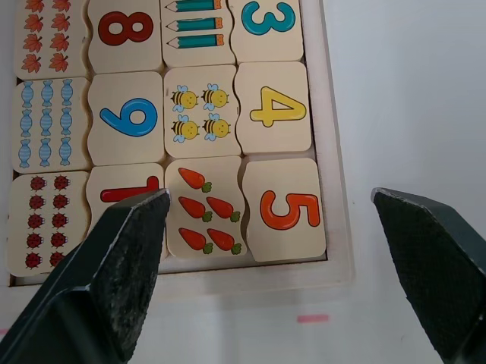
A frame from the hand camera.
1. How wide is the tile at (281, 189), so I know how far to open the claw in cm? No need to be exact. Tell me briefly.
Roughly 3 centimeters.
